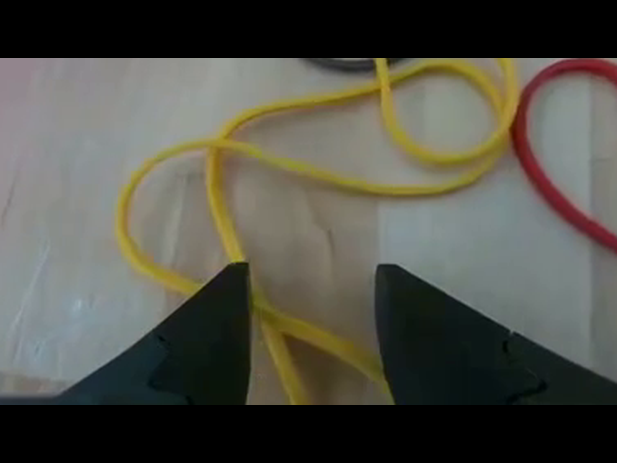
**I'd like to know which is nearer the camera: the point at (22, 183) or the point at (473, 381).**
point at (473, 381)

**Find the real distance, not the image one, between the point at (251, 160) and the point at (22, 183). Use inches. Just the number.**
2.1

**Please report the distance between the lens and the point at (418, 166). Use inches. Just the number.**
4.6

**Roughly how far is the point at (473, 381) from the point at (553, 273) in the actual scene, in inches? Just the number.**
2.1

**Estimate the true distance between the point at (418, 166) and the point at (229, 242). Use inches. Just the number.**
1.7

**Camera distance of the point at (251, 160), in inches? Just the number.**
4.6

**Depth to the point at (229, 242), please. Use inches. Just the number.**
4.4

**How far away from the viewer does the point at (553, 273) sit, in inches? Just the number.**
4.4

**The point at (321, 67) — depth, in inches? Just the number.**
4.7

